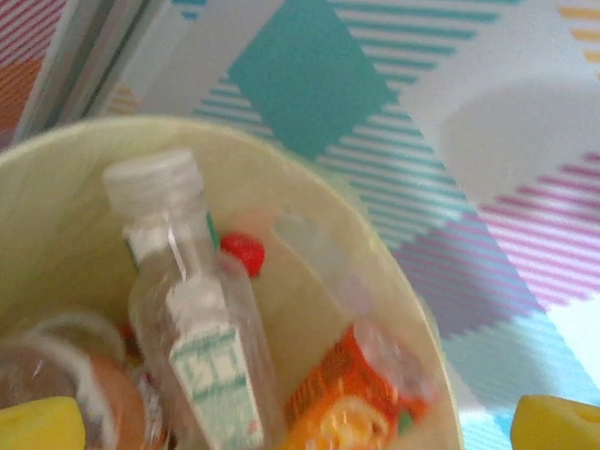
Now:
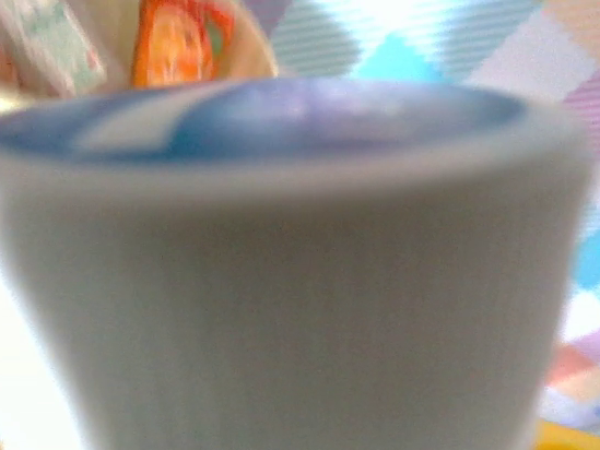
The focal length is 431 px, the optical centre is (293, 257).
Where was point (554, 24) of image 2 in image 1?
out of view
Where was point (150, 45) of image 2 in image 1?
[325, 420]
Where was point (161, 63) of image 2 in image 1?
[329, 445]
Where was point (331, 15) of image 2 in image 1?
[536, 357]
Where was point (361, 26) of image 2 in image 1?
[567, 381]
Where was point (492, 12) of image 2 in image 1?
out of view
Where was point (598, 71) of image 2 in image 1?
out of view
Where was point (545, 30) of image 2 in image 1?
out of view
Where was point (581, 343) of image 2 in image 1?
out of view
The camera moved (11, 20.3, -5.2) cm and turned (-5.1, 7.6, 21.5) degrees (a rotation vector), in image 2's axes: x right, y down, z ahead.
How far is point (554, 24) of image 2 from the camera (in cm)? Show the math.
In image 1: out of view, so can't triangulate
Depth by eye ≈ 37.2 cm
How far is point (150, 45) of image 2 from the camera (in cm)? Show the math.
In image 1: (325, 420)
Lens distortion: small
Corrected for the turn = (325, 420) rotated by (5.1, -7.6, -21.5) degrees = (317, 365)
Disparity in y = 365 - 45 = 320 px
Pixels from centre = 365 - 257 = 108 px
Depth = (focal length × move down - pixels from centre × move ahead) / disparity = (431 × 20.3 - 108 × (-5.2)) / 320 = (8749.3 - (-561.6)) / 320 = 9310.9 / 320 = 29.1 cm
